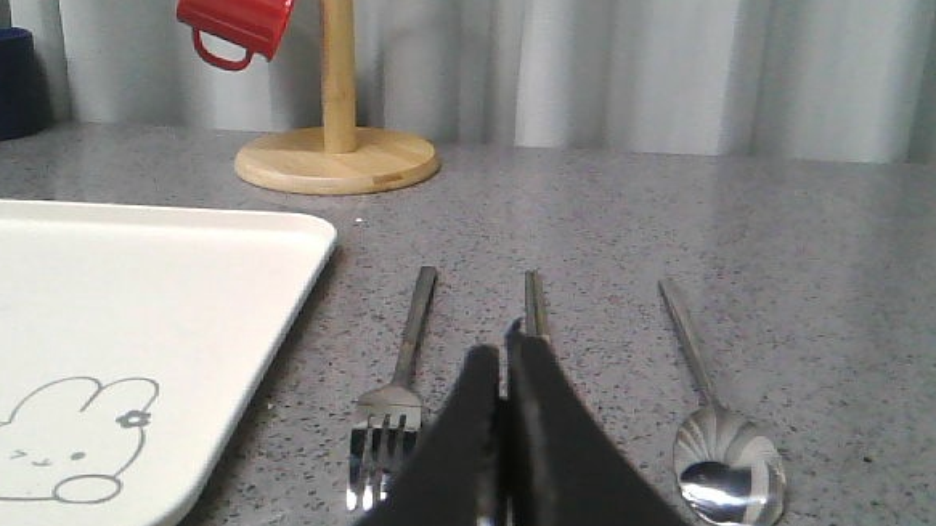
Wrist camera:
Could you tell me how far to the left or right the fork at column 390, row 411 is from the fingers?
4.1 cm left
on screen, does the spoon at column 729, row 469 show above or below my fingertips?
below
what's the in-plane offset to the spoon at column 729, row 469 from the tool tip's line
7.7 cm right, then 11.7 cm down
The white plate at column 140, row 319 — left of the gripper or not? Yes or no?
yes
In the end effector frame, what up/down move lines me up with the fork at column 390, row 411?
10.4 cm down
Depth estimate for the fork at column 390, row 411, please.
about 28.2 cm
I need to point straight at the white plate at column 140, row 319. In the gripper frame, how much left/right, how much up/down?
16.4 cm left, then 11.2 cm down
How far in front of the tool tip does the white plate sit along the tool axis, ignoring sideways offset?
about 21.6 cm
